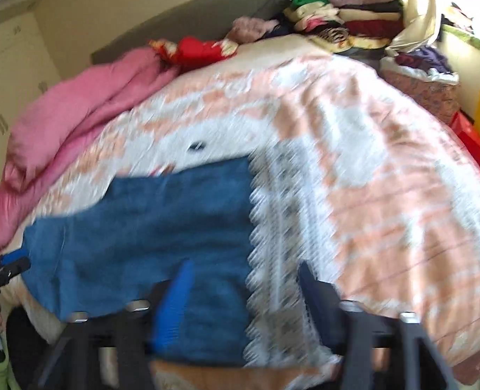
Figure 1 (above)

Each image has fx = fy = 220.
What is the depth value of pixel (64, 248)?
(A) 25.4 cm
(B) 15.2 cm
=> (A)
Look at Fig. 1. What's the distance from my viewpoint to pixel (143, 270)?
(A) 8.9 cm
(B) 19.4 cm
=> (B)
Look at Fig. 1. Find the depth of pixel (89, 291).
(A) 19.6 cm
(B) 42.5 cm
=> (A)
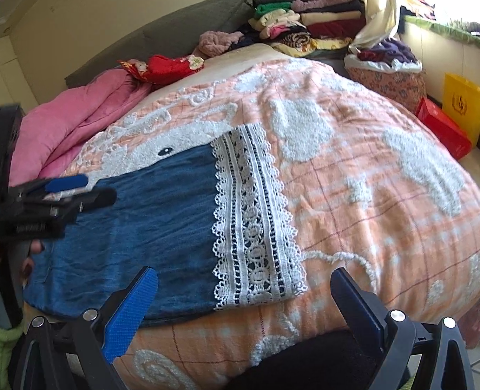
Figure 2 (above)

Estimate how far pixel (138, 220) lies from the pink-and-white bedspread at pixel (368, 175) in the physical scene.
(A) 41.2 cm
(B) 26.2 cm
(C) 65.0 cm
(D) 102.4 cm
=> (B)
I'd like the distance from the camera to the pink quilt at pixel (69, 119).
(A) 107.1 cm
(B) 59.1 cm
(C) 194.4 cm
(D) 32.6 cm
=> (B)
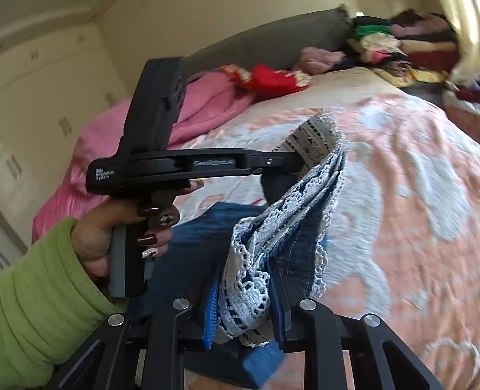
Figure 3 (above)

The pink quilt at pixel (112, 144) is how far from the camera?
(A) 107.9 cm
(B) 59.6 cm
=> (B)
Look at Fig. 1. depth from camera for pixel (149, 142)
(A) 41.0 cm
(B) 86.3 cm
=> (A)
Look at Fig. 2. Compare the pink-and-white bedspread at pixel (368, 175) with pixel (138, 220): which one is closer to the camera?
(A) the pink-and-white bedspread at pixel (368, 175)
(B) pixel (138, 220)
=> (A)
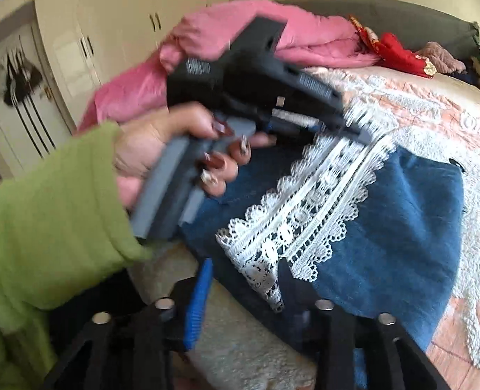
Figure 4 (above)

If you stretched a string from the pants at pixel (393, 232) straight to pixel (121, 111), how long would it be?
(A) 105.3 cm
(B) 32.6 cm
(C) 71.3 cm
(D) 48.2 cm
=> (C)
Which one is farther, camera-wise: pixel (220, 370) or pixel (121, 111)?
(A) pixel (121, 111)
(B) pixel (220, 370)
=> (A)
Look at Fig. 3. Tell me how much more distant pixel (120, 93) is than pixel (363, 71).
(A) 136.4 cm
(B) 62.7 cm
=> (A)
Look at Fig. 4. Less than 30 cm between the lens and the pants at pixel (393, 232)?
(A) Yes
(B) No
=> (A)
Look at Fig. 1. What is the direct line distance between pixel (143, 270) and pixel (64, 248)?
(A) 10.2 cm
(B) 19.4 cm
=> (B)
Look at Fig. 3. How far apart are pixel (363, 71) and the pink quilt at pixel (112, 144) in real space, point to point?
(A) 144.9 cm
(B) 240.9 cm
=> (A)
